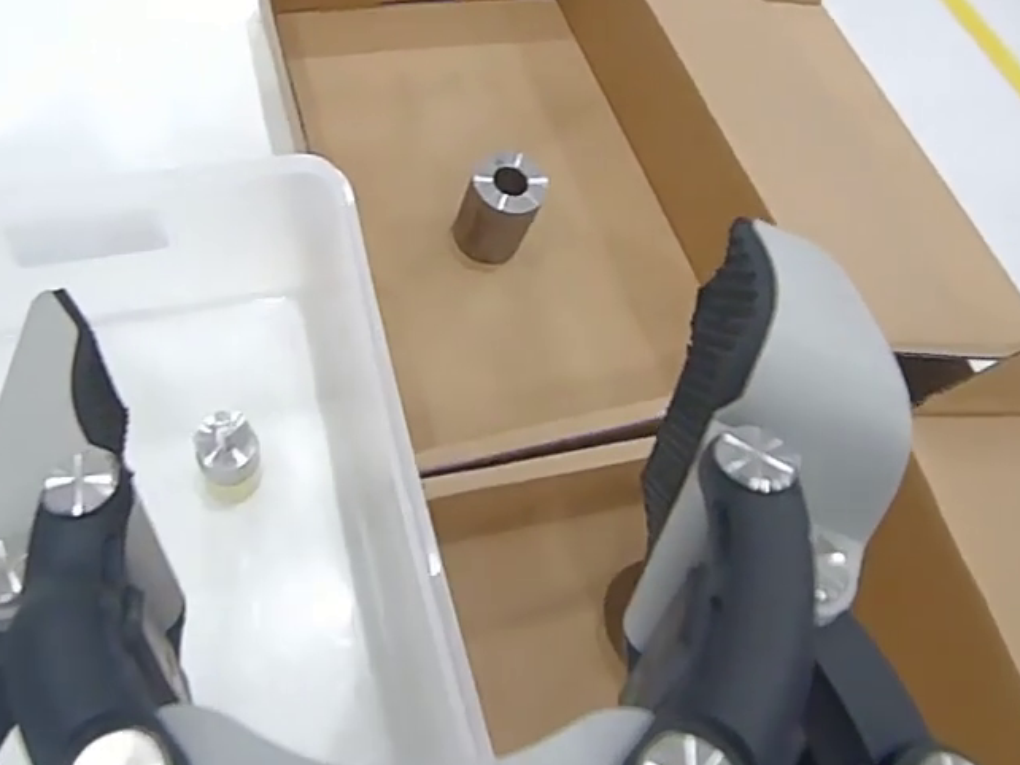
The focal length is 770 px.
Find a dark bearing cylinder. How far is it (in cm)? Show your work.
Location: (504, 196)
Opposite edges: (472, 259), (524, 155)
Size in the image = √((524 − 472)² + (259 − 155)²) = 116 px
Physical size ≈ 6.0 cm
Distance from the camera = focal length × physical size / size in the image = 770 × 6.0 / 116 = 39.8 cm
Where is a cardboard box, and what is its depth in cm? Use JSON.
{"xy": [680, 91], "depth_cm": 42.4}
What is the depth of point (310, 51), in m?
0.466
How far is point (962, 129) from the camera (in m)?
1.526
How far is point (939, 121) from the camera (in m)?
1.525
